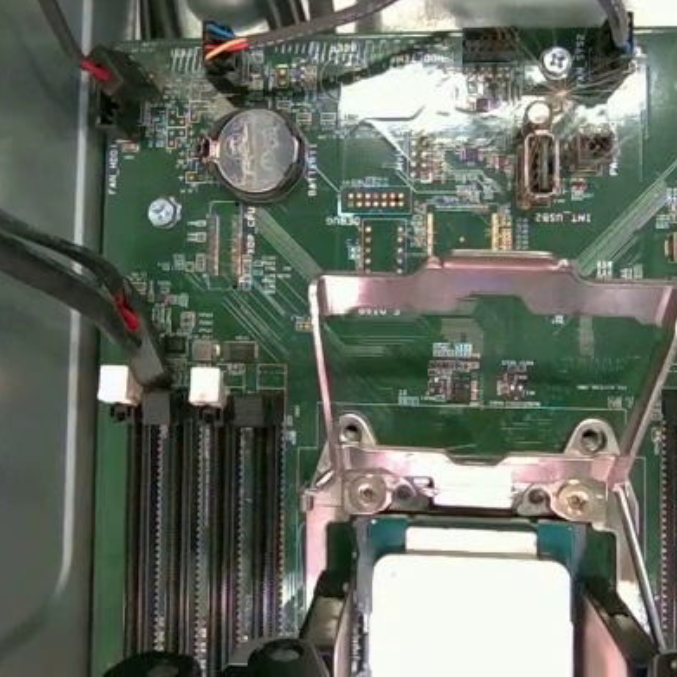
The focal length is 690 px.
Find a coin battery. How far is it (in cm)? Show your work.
Pixel: (255, 153)
Opposite edges: (221, 118), (292, 189)
Span in pixels = √((292 − 221)² + (189 − 118)²) = 100 px
Actual span ≈ 2.4 cm
Distance = focal length × actual span / span in pixels = 690 × 2.4 / 100 = 16.6 cm
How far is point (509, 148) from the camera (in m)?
0.162
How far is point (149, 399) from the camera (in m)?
0.147
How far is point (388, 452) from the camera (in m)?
0.155
